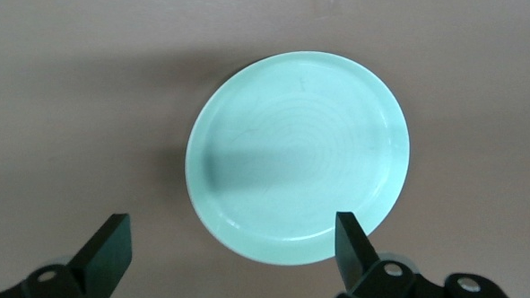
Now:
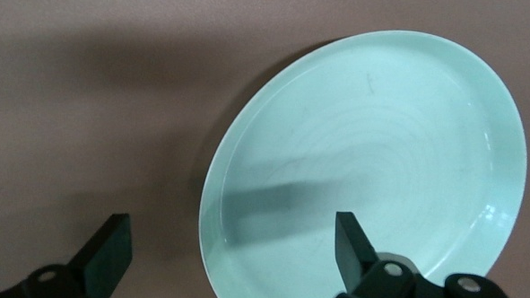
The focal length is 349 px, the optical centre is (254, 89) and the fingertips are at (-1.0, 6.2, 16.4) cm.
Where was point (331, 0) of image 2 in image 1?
[276, 30]
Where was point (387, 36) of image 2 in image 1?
[313, 54]
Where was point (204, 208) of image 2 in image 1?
[189, 158]
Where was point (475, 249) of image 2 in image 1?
[380, 201]
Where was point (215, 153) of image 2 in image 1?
[195, 122]
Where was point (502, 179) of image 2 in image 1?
[396, 155]
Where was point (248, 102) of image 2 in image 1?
[217, 90]
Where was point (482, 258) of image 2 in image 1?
[384, 207]
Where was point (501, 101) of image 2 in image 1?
[390, 102]
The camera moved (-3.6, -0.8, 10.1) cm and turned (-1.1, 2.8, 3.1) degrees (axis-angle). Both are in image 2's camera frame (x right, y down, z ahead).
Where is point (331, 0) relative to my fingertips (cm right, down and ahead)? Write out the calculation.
Same point in image 1: (276, 30)
Lens distortion: small
Without the rotation = (276, 30) rotated by (1.1, -2.8, -3.1) degrees = (256, 23)
Disparity in x = 256 - 331 = -75 px
Pixels from centre = 256 - 254 = 2 px
Depth = (focal length * move right - pixels from centre * move ahead) / disparity = (349 * (-3.6) - 2 * 10.1) / (-75) = (-1256.4 - 20.2) / (-75) = -1276.6 / (-75) = 17.0 cm
Right of the camera = (x - centre x) * depth / focal length = (331 - 254) * 17.0 / 349 = 3.8 cm
Down from the camera = (y - centre y) * depth / focal length = (0 - 89) * 17.0 / 349 = -4.3 cm
From the fingertips = (right, down, depth) - fingertips = (3.8, -4.3, 17.0) - (-1.0, 6.2, 16.4) = (4.8, -10.5, 0.6) cm
Would the fingertips close on that exact spot? no
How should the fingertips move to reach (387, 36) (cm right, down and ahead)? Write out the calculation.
Same point in image 1: (313, 54)
Lens distortion: small
Without the rotation = (313, 54) rotated by (1.1, -2.8, -3.1) degrees = (294, 45)
Disparity in x = 294 - 387 = -93 px
Pixels from centre = 294 - 254 = 40 px
Depth = (focal length * move right - pixels from centre * move ahead) / disparity = (349 * (-3.6) - 40 * 10.1) / (-93) = (-1256.4 - 404) / (-93) = -1660.4 / (-93) = 17.9 cm
Right of the camera = (x - centre x) * depth / focal length = (387 - 254) * 17.9 / 349 = 6.8 cm
Down from the camera = (y - centre y) * depth / focal length = (36 - 89) * 17.9 / 349 = -2.7 cm
From the fingertips = (right, down, depth) - fingertips = (6.8, -2.7, 17.9) - (-1.0, 6.2, 16.4) = (7.8, -8.9, 1.5) cm
Would the fingertips close on that exact spot? no
